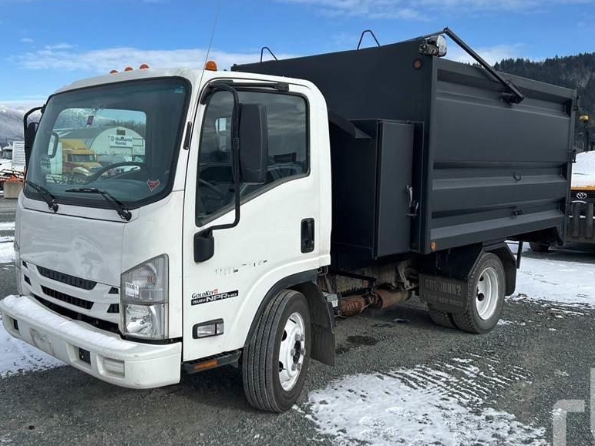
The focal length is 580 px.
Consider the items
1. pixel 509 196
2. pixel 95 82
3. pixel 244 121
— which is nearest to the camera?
pixel 244 121

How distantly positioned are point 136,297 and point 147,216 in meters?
0.47

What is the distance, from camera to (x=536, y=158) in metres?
6.55

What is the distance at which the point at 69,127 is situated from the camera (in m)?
4.03

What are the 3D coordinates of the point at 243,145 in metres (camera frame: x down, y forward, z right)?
(-0.45, 3.37, -0.32)

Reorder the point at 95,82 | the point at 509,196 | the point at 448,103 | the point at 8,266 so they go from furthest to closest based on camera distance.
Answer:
1. the point at 8,266
2. the point at 509,196
3. the point at 448,103
4. the point at 95,82

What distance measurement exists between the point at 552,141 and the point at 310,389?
170 inches

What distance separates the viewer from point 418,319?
265 inches

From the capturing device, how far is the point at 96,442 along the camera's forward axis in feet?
12.0

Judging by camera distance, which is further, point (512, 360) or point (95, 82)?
point (512, 360)

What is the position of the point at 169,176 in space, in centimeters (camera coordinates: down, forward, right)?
(-27, 335, -75)

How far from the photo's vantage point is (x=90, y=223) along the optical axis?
3513 mm

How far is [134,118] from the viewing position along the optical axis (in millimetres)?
3649

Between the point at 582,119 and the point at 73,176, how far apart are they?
21.1ft

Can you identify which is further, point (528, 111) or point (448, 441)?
point (528, 111)

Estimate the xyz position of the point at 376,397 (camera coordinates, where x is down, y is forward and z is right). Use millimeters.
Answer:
(1310, 4431, 594)

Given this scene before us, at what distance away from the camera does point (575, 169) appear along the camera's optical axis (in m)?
12.2

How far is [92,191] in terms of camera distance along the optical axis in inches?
141

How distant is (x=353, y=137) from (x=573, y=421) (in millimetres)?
2557

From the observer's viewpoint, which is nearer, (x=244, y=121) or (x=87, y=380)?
(x=244, y=121)

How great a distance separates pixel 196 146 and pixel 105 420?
2.00 metres

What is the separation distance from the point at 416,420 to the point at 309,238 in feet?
4.77

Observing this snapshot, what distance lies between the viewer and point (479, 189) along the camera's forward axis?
5.57 metres
